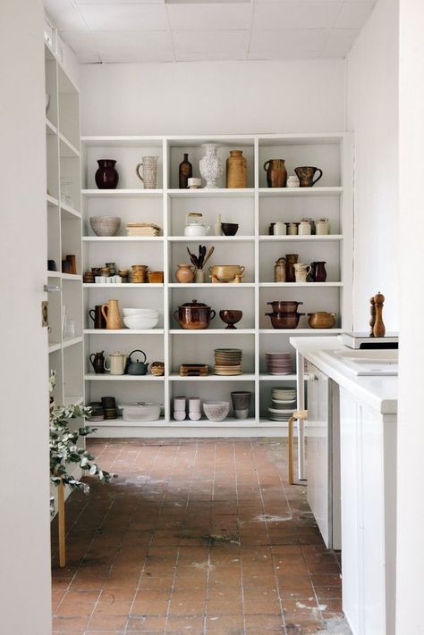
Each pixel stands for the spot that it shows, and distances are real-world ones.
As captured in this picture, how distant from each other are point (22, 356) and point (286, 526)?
219 cm

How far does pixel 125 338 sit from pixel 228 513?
252cm

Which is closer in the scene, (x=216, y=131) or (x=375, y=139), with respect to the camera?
(x=375, y=139)

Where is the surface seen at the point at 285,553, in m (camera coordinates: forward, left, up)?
(3.16, -0.33, -1.04)

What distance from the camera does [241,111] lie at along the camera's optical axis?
5840 mm

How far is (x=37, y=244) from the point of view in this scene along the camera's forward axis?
71.6 inches

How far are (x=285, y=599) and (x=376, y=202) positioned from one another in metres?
2.91

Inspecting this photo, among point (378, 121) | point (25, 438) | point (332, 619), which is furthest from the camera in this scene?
point (378, 121)

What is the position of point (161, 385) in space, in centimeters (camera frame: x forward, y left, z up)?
(596, 42, -57)

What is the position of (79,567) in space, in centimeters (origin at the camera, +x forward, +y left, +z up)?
(303, 56, -106)

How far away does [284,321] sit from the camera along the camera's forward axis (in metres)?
5.59

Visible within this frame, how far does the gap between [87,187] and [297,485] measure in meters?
3.06

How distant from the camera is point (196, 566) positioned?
3018 mm

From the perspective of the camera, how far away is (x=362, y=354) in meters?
3.15

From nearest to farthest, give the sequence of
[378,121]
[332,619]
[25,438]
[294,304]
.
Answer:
[25,438] → [332,619] → [378,121] → [294,304]

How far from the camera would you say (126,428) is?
5605mm

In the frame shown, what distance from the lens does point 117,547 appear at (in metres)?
3.27

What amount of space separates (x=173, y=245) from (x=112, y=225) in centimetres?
55

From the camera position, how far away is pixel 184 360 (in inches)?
236

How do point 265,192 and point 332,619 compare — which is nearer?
point 332,619

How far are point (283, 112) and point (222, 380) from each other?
7.36 ft

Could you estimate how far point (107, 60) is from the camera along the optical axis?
19.0ft
